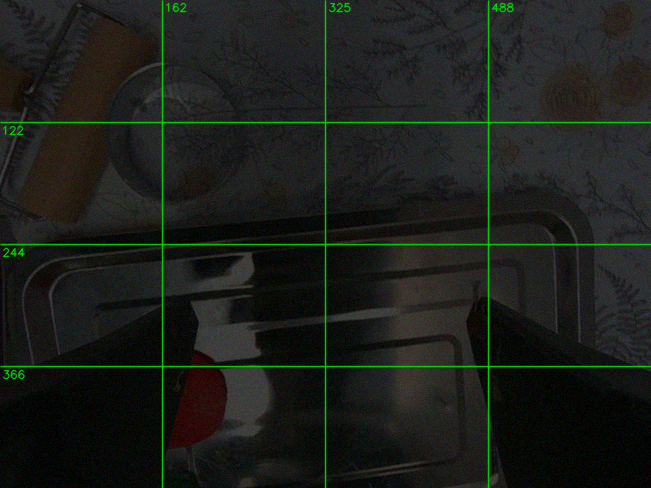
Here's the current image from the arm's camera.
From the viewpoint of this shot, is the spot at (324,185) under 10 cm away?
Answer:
no
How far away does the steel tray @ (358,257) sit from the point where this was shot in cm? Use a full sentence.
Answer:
Relative to the camera, the steel tray @ (358,257) sits at a depth of 29.4 cm.
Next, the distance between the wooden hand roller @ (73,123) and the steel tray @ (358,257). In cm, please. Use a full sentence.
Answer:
Measured in 3D, the distance from the wooden hand roller @ (73,123) to the steel tray @ (358,257) is 17.1 cm.
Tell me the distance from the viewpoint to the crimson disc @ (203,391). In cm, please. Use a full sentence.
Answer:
From the lens, the crimson disc @ (203,391) is about 28.8 cm away.
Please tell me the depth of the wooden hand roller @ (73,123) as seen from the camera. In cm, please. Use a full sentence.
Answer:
From the lens, the wooden hand roller @ (73,123) is about 24.6 cm away.
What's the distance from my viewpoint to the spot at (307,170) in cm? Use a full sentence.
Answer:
Along the camera's viewing axis, the spot at (307,170) is 28.7 cm out.
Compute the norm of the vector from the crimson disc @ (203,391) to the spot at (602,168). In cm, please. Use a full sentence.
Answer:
The distance of the crimson disc @ (203,391) from the spot at (602,168) is about 28.5 cm.
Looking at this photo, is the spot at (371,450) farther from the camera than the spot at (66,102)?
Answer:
yes
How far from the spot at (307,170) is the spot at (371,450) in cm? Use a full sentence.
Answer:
The actual distance between the spot at (371,450) and the spot at (307,170) is close to 18.3 cm.
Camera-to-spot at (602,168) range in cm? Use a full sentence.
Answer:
The spot at (602,168) is at a depth of 30.4 cm.
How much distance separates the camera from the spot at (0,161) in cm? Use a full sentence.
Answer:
From where the picture was taken, the spot at (0,161) is about 27.0 cm away.
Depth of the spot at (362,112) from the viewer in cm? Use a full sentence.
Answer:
The spot at (362,112) appears at a camera distance of 28.6 cm.
